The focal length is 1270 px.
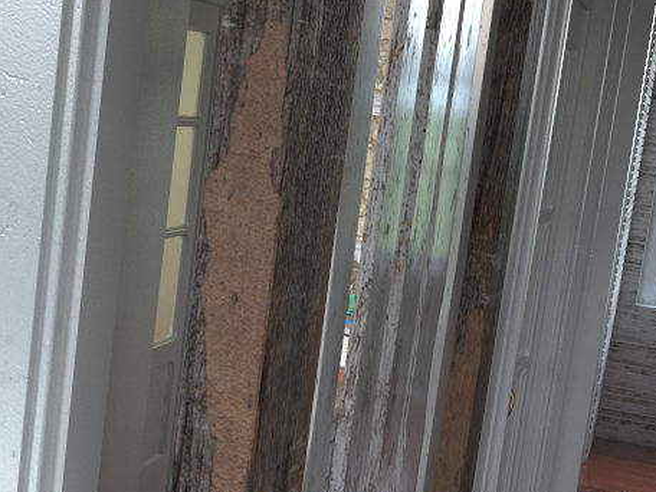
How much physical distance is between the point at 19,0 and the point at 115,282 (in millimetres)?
342

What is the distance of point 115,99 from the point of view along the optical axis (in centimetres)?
140

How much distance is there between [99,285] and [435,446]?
966 mm

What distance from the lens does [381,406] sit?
5.78 feet

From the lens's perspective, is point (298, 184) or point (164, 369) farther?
point (164, 369)

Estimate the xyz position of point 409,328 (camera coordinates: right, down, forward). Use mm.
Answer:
(114, 118, 1831)

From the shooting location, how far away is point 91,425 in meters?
1.47

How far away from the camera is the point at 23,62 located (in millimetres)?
1350

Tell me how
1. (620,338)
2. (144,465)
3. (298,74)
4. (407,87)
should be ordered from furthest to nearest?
(620,338) > (144,465) > (407,87) > (298,74)

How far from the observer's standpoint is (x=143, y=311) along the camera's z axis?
453 cm

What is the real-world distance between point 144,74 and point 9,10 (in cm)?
292

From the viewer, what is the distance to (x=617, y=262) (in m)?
6.80

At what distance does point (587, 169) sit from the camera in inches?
144

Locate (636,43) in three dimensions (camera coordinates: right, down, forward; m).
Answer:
(0.87, -0.57, 3.72)

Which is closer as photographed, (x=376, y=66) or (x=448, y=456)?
(x=376, y=66)

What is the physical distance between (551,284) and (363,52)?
2435mm

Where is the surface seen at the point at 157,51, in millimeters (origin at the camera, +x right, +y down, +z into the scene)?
(-580, -662, 4313)

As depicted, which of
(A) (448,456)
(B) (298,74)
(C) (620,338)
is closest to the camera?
(B) (298,74)

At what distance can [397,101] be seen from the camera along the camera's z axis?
154cm

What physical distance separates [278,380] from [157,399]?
4115 mm

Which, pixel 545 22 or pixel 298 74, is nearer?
pixel 298 74

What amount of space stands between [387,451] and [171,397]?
349 centimetres

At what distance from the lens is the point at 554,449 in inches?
152
